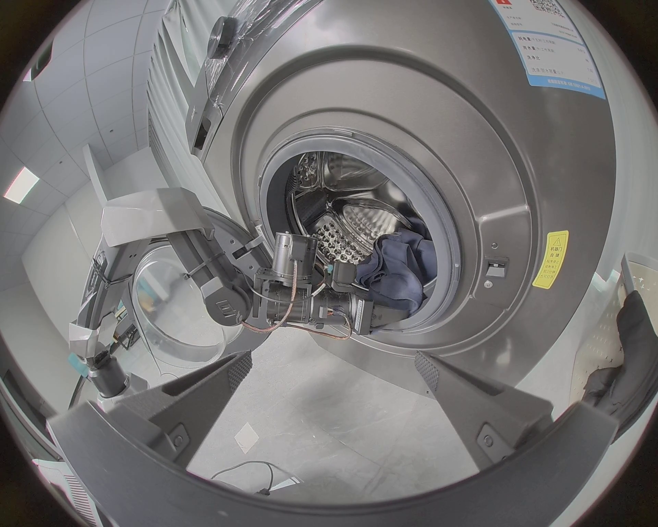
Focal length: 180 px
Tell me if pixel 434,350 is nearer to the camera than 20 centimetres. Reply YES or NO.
NO

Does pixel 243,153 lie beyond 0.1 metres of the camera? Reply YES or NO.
YES

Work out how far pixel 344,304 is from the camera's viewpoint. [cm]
about 23.3 centimetres

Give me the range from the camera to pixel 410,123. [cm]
about 10.3 centimetres

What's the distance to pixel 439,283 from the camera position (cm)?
about 17.0 centimetres

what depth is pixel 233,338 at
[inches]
about 16.4 inches

